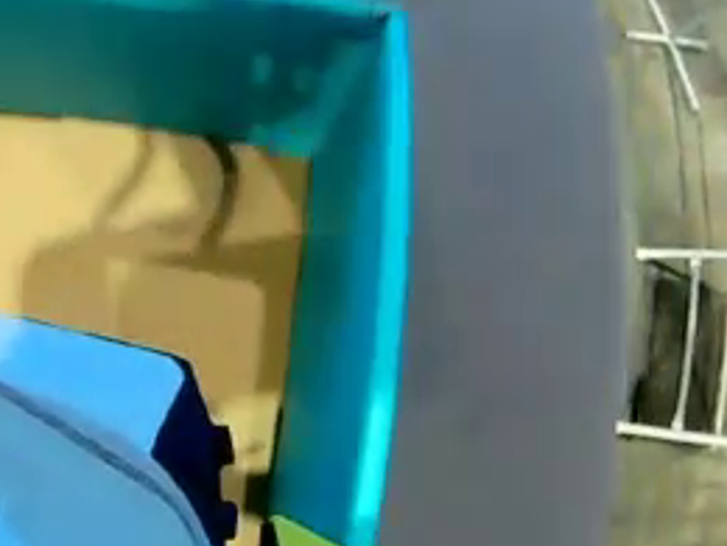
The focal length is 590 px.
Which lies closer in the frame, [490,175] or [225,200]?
[225,200]

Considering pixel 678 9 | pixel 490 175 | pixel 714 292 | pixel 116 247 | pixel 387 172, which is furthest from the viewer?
pixel 678 9

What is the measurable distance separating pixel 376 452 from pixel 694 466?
63.66 inches

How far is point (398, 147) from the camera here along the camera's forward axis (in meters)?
0.200

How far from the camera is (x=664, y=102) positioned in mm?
1562

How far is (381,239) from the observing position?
19.7 cm

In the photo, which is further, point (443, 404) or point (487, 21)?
point (487, 21)

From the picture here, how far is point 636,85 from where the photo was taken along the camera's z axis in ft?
5.021

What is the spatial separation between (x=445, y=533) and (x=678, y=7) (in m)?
2.049

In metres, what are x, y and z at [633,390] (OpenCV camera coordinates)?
(0.690, 0.277, 1.357)

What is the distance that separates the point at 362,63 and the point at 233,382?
0.174 metres

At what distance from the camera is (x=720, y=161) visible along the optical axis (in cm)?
161.0

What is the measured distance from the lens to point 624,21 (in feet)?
5.181

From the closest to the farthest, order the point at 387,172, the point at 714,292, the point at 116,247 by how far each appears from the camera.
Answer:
1. the point at 387,172
2. the point at 116,247
3. the point at 714,292

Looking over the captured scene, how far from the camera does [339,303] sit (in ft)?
0.778

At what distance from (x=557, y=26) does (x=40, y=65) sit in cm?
37.4

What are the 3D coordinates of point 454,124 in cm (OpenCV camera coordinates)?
(6.2, -9.5, 37.5)

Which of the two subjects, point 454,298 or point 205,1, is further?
point 454,298

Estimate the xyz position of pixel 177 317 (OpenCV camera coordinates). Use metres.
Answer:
(-0.097, 0.024, 0.300)

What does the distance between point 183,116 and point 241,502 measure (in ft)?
0.688

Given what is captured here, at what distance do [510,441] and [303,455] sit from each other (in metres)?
0.157

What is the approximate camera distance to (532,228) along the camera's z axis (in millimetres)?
380

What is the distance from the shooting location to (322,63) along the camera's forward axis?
0.245m
